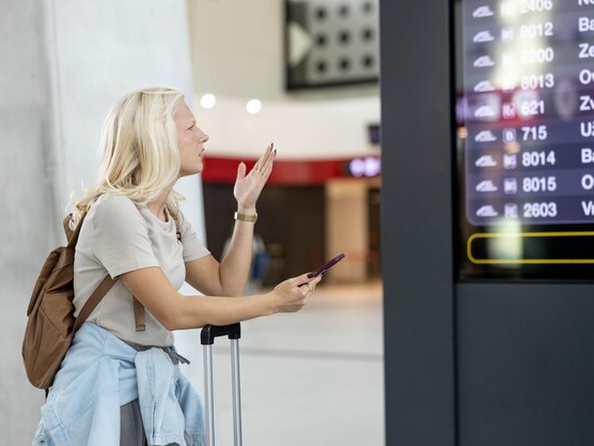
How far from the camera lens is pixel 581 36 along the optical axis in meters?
2.61

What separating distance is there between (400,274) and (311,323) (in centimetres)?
1030

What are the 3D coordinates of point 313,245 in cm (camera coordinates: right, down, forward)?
(39, 53, 2247)

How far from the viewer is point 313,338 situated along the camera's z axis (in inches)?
435

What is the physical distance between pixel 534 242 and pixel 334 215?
2413 cm

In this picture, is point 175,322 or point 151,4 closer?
point 175,322

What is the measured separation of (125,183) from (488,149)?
40.8 inches

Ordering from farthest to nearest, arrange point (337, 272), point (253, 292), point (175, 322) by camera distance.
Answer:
point (337, 272)
point (253, 292)
point (175, 322)

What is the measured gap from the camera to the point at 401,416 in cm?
285

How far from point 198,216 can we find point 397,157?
5.53 feet

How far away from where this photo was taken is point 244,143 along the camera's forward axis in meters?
19.4

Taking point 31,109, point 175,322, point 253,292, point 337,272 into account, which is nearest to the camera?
point 175,322

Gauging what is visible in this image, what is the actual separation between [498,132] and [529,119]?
0.10m

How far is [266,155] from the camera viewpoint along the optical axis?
106 inches

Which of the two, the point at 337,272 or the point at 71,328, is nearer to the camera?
the point at 71,328

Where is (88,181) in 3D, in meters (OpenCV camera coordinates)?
(-0.82, -0.16, 3.74)

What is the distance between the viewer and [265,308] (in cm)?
235

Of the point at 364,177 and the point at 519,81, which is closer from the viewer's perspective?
the point at 519,81

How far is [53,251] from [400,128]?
1.05 metres

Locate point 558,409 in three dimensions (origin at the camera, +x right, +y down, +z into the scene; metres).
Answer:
(0.73, 0.52, 2.66)

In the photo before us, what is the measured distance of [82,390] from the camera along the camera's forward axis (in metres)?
2.46

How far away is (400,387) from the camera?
2.85 meters

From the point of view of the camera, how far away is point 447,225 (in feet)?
9.05
